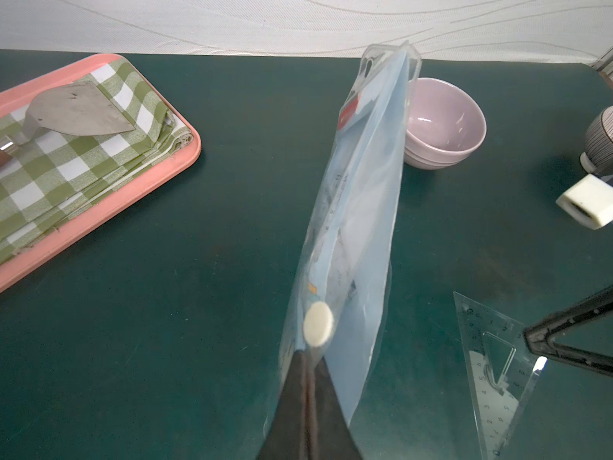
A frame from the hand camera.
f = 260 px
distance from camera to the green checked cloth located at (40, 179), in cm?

Roughly 26.7 cm

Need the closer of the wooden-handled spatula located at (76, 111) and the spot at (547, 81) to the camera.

The wooden-handled spatula located at (76, 111)

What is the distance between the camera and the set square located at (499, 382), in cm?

Roughly 25.0 cm

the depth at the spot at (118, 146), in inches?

Roughly 11.6 in

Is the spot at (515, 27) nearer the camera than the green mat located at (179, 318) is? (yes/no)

No

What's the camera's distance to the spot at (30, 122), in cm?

Roughly 27.0 cm

